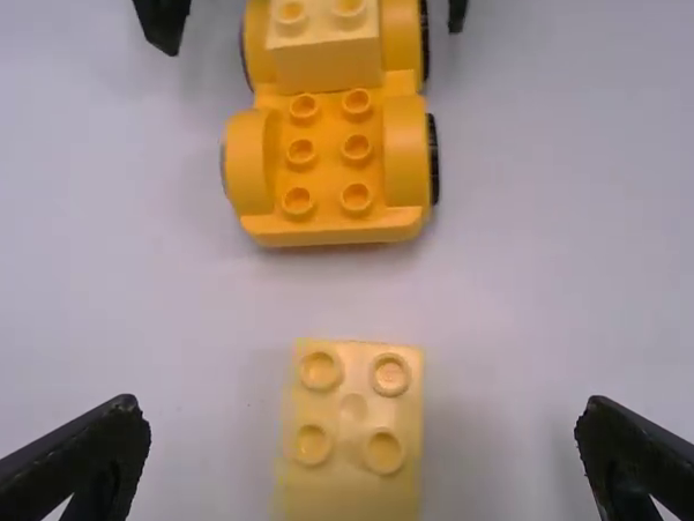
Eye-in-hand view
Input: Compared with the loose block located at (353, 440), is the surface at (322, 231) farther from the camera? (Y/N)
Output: Y
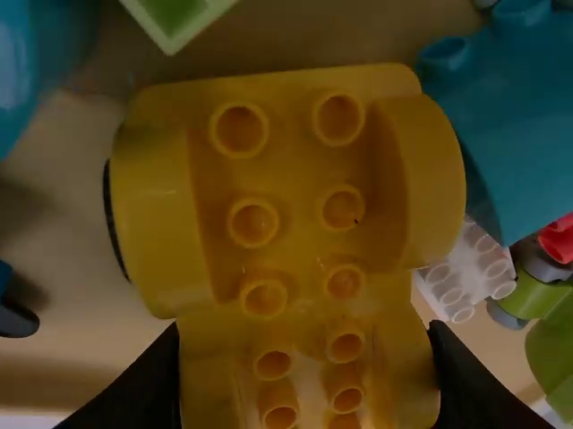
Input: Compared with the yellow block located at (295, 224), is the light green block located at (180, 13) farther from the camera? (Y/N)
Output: N
